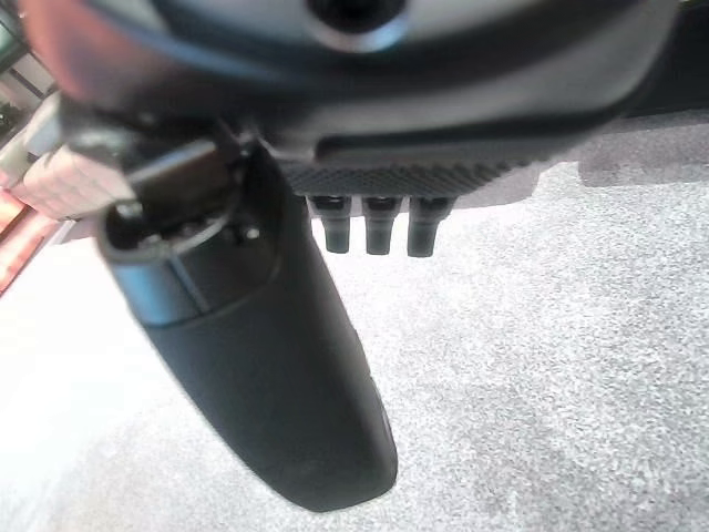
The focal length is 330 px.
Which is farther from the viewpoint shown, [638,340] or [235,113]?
[638,340]

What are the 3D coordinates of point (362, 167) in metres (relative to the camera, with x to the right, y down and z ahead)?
(0.002, -0.020, 0.061)

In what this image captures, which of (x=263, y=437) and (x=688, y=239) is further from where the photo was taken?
(x=688, y=239)

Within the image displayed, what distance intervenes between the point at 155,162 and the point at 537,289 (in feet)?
1.78

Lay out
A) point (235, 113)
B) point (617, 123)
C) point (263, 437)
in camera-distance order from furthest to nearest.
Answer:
point (617, 123) > point (263, 437) > point (235, 113)

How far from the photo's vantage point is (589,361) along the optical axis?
414mm

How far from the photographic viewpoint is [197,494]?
597mm

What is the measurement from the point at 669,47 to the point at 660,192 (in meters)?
0.21

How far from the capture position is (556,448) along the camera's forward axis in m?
0.39

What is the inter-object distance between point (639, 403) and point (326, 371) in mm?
454

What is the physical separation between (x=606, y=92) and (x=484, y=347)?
48.1cm

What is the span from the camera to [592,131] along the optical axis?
0.06 m

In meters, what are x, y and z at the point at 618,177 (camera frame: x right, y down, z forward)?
(0.422, -0.158, 0.532)

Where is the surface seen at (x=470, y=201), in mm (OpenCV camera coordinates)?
(234, -152, 668)

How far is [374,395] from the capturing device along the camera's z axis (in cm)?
9.2

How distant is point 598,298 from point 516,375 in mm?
150

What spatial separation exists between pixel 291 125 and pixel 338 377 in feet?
0.17

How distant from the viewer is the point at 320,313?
72 mm

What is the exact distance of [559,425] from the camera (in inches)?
15.58

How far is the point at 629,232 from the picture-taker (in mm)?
475

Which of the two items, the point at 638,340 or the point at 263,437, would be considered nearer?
the point at 263,437

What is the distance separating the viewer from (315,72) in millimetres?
43

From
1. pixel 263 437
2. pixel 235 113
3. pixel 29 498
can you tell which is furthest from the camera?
pixel 29 498
